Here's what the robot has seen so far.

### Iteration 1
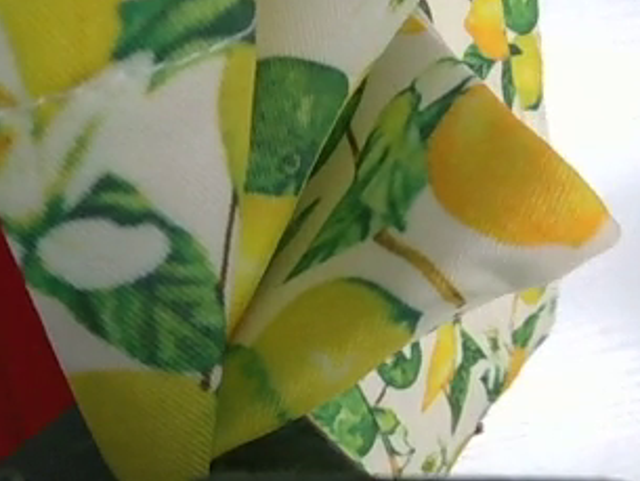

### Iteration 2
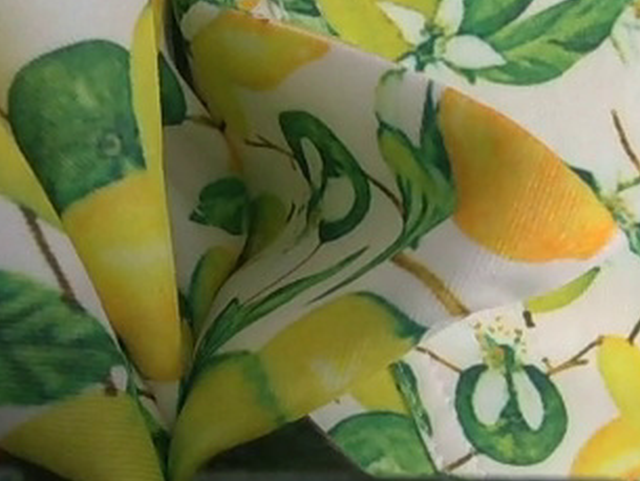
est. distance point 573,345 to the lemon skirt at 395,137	83 mm
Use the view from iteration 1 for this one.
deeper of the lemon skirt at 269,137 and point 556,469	point 556,469
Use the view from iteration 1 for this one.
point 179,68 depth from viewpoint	72 mm
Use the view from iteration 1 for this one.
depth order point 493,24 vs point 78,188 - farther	point 493,24
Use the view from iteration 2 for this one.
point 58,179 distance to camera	77 mm
